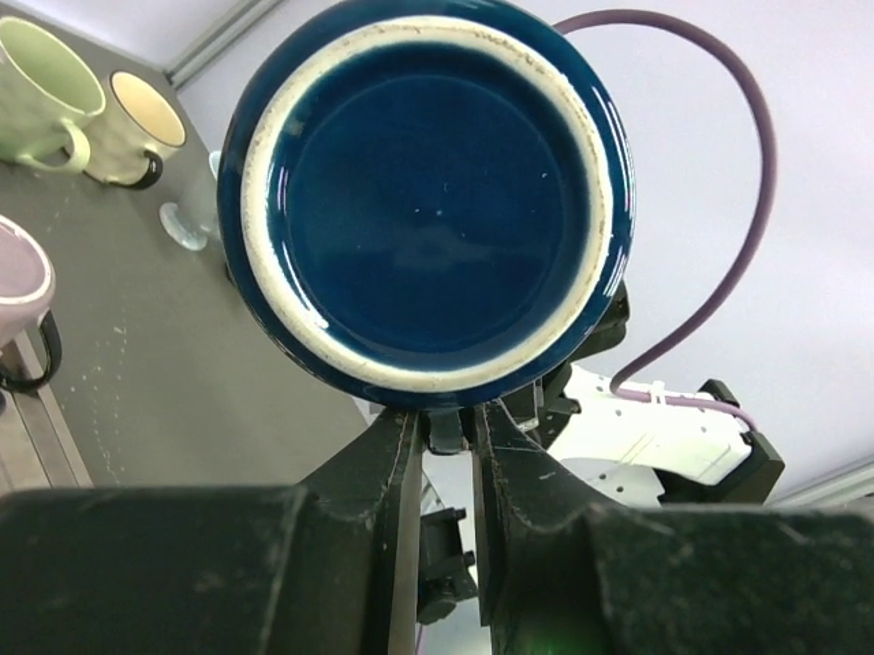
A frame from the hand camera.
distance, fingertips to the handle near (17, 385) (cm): 36.6
